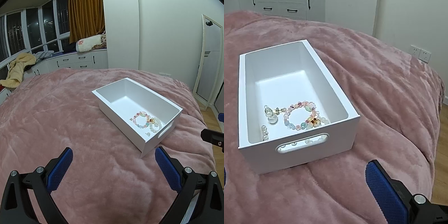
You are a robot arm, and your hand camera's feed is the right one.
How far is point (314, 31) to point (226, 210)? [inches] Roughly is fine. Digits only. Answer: 26
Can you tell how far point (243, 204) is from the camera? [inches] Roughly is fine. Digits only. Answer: 9
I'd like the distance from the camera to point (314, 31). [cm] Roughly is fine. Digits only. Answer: 64
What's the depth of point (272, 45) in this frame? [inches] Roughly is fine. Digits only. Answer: 23
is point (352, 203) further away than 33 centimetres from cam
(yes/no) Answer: No
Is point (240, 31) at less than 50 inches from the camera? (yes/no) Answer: Yes
